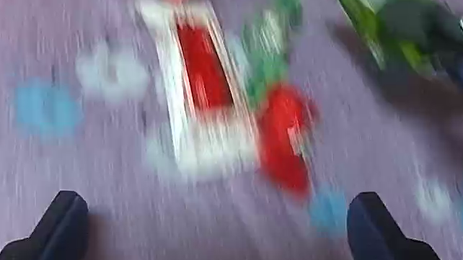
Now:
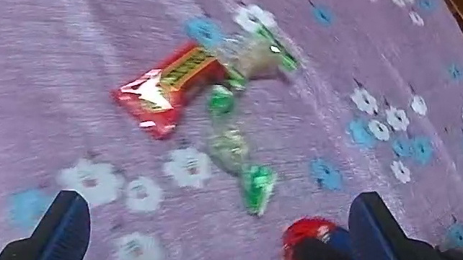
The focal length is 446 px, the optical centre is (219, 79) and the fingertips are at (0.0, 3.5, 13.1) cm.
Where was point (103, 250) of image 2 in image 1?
[128, 147]
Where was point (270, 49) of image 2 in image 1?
out of view
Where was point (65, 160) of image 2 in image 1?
[79, 47]
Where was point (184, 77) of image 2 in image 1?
out of view
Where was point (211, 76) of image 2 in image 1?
out of view
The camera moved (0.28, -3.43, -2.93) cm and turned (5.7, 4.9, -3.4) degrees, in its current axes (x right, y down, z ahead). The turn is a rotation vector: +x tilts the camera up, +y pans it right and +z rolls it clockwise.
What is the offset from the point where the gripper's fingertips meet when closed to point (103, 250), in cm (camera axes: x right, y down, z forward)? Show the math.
In image 1: (128, 147)
Lens distortion: too large to triangulate
Depth by eye ≈ 16.9 cm
Right of the camera ≈ -4.8 cm
Down from the camera ≈ 7.0 cm
Offset = (right, down, depth) - fingertips = (-4.8, 7.0, 16.9) - (0.0, 3.5, 13.1) = (-4.8, 3.5, 3.8) cm
Between the fingers? no
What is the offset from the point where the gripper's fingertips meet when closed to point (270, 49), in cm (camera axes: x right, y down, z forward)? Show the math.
In image 1: out of view, so can't triangulate
Depth by eye ≈ 26.8 cm
Right of the camera = (x - centre x) * depth / focal length = (270 - 219) * 26.8 / 446 = 3.1 cm
Down from the camera = (y - centre y) * depth / focal length = (49 - 79) * 26.8 / 446 = -1.8 cm
Offset = (right, down, depth) - fingertips = (3.1, -1.8, 26.8) - (0.0, 3.5, 13.1) = (3.1, -5.3, 13.7) cm
Between the fingers? no
